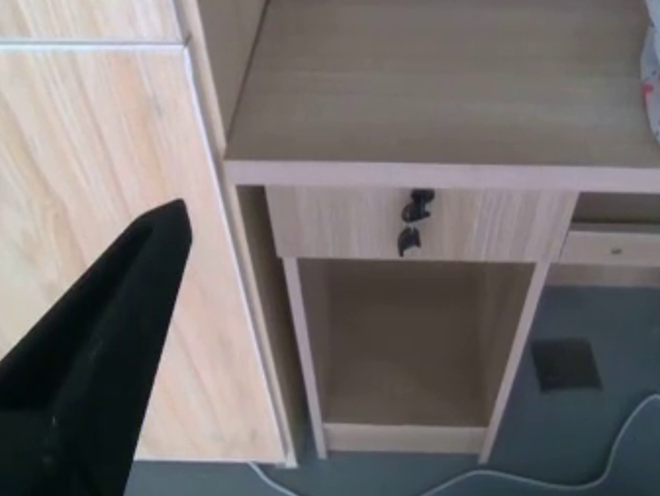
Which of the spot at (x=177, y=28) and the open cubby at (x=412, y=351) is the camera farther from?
open cubby at (x=412, y=351)
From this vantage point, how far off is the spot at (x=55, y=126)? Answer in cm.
50
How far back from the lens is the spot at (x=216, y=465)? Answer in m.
0.98
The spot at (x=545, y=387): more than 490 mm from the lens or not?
Yes
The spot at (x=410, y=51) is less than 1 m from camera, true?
Yes
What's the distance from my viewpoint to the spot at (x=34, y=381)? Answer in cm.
9
